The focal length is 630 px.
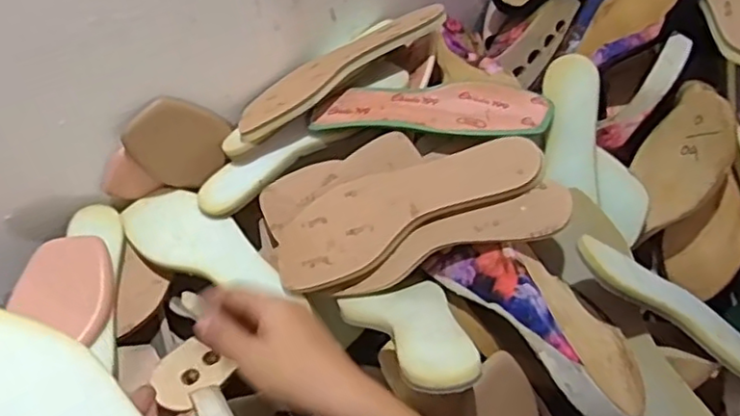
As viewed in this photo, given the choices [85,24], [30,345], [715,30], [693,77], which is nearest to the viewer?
[30,345]

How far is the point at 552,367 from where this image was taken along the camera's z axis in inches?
18.50

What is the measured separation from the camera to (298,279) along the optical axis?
1.837 ft

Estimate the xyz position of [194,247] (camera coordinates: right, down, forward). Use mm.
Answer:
(-168, 38, 606)

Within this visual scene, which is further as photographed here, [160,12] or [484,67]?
[484,67]

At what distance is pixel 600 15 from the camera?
64.1 cm

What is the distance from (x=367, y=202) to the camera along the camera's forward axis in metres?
0.565

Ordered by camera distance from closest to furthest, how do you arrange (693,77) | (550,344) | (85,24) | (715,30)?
1. (550,344)
2. (85,24)
3. (715,30)
4. (693,77)

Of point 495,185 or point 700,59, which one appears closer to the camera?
point 495,185

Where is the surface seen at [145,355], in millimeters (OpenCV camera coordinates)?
(-212, 139, 596)

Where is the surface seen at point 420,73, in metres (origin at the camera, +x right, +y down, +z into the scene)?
(0.052, -0.138, 0.650)

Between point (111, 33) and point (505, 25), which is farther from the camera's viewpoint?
point (505, 25)

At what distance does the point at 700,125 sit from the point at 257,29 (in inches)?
17.17

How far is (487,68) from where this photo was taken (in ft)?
2.198

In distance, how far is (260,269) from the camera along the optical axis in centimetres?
59.3

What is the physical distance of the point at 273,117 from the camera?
0.629 m

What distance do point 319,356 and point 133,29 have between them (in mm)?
339

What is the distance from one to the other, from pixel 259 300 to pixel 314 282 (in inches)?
5.45

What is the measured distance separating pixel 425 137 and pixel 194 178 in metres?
0.246

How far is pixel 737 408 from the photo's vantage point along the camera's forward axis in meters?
0.563

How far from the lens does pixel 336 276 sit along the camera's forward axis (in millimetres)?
550

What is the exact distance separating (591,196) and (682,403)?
19.1 centimetres

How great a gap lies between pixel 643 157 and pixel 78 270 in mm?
560
